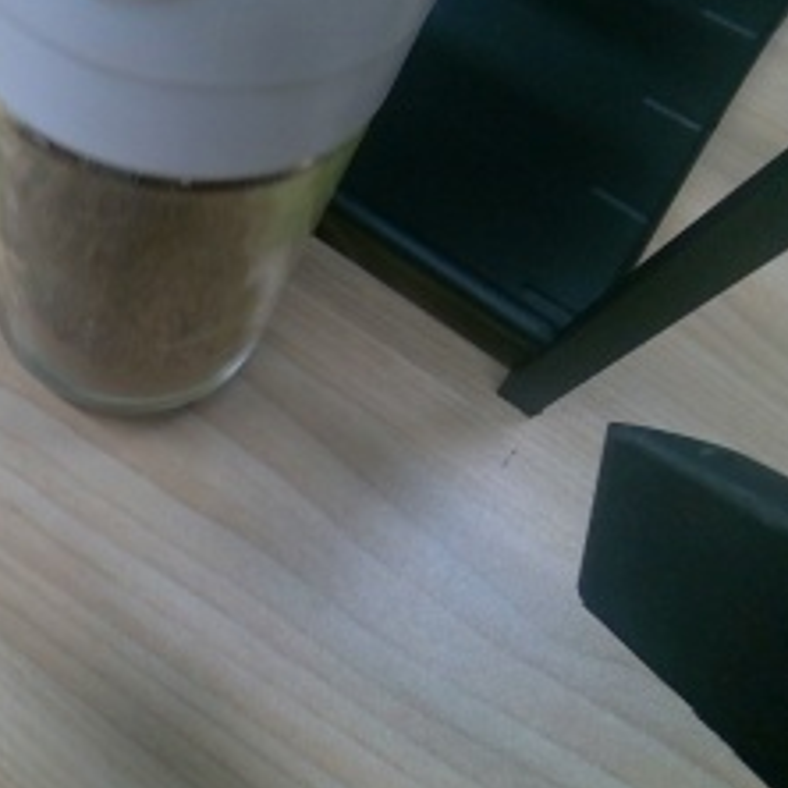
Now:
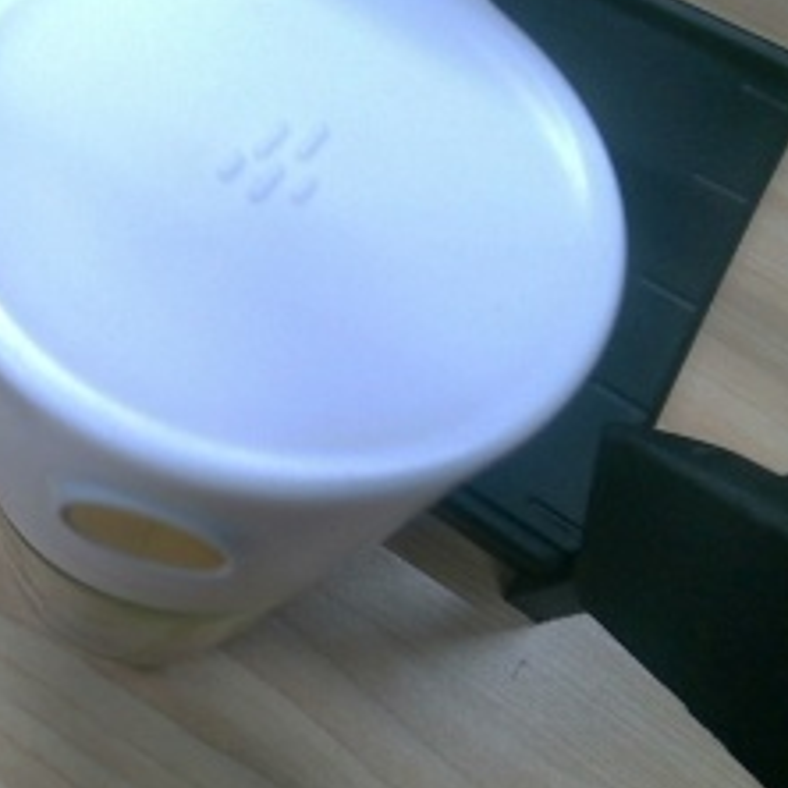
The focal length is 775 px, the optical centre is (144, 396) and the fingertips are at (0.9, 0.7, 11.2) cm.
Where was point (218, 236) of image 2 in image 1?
out of view
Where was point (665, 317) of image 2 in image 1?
[671, 133]
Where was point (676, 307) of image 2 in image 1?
[682, 127]
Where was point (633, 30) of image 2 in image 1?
out of view
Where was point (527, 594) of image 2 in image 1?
[520, 387]
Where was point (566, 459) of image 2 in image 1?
[562, 253]
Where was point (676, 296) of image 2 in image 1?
[681, 116]
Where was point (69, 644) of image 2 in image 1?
[49, 402]
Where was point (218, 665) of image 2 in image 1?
[202, 435]
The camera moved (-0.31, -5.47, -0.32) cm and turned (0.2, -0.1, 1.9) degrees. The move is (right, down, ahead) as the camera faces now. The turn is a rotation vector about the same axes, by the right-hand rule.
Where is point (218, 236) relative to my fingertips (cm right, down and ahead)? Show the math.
Same point in image 1: out of view, so can't triangulate
Estimated depth ~ 8.1 cm
Right of the camera = (x - centre x) * depth / focal length = (218 - 144) * 8.1 / 775 = 0.8 cm
Down from the camera = (y - centre y) * depth / focal length = (236 - 396) * 8.1 / 775 = -1.7 cm
From the fingertips = (right, down, depth) - fingertips = (0.8, -1.7, 8.1) - (0.9, 0.7, 11.2) = (-0.1, -2.4, -3.1) cm
Is that point where the fingertips would close? no
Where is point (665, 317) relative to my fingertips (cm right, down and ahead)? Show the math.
Same point in image 1: (671, 133)
Lens distortion: small
Corrected for the turn = (671, 133) rotated by (-0.2, 0.1, -1.9) degrees = (663, 118)
Shift in y = 118 - 317 = -199 px
Pixels from centre = 118 - 396 = -278 px
Depth = (focal length * move down - pixels from centre * move ahead) / shift = (775 * (-5.47) - (-278) * (-0.32)) / (-199) = (-4239.25 - 88.96) / (-199) = -4328.21 / (-199) = 21.7 cm
Right of the camera = (x - centre x) * depth / focal length = (665 - 144) * 21.7 / 775 = 14.6 cm
Down from the camera = (y - centre y) * depth / focal length = (317 - 396) * 21.7 / 775 = -2.2 cm
From the fingertips = (right, down, depth) - fingertips = (14.6, -2.2, 21.7) - (0.9, 0.7, 11.2) = (13.7, -2.9, 10.5) cm
Is that point where the fingertips would close? no
